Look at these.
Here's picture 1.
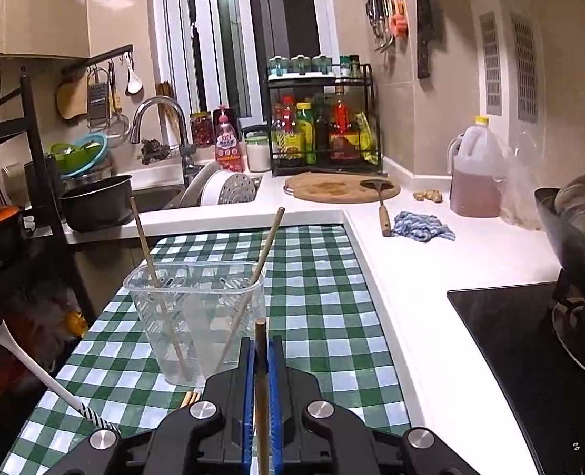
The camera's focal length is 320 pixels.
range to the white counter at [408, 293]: 44.4 cm
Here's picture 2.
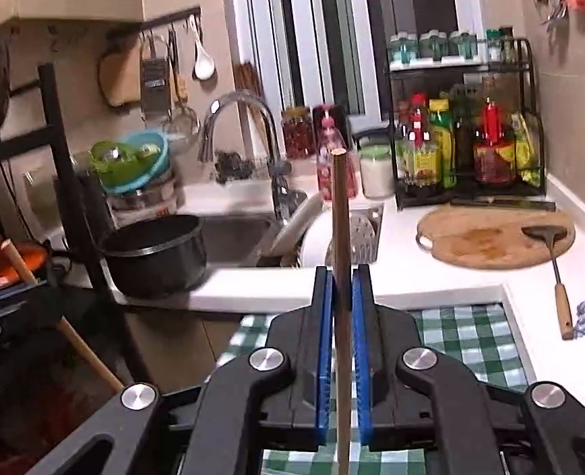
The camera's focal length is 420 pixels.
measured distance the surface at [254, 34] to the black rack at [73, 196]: 84.0 cm
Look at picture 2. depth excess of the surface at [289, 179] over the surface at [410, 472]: 80.1 cm
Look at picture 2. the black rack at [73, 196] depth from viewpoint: 76.6 cm
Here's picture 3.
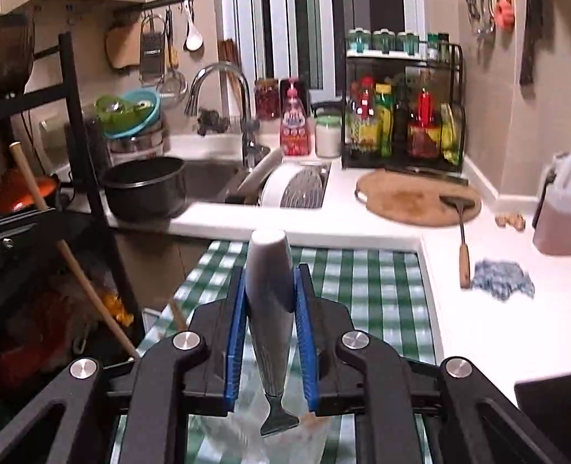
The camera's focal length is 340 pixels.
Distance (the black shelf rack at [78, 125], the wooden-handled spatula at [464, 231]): 95.9 cm
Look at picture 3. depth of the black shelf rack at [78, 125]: 69.6 cm
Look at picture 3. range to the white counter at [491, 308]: 49.3 cm
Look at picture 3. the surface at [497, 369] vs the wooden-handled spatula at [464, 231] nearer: the surface at [497, 369]
